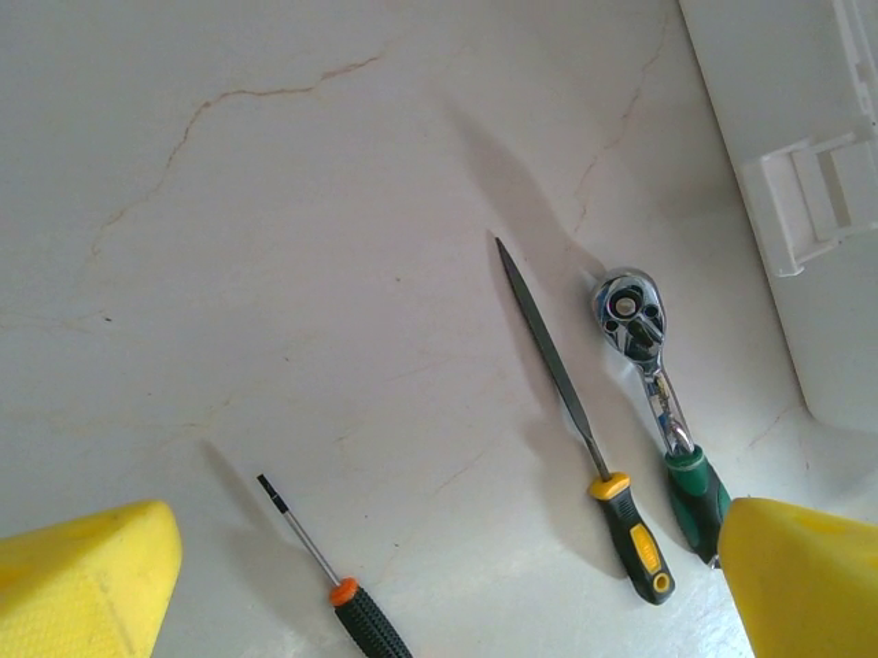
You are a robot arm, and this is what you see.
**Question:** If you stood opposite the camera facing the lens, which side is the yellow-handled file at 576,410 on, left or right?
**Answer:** left

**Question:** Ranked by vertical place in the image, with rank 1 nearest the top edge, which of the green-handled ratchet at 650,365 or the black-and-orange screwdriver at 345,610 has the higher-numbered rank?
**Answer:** the black-and-orange screwdriver

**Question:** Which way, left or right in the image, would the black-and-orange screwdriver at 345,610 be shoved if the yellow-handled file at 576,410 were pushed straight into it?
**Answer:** left

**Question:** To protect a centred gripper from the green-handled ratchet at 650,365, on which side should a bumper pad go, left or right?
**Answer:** right

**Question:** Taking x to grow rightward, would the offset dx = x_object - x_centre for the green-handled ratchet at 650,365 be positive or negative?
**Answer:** positive

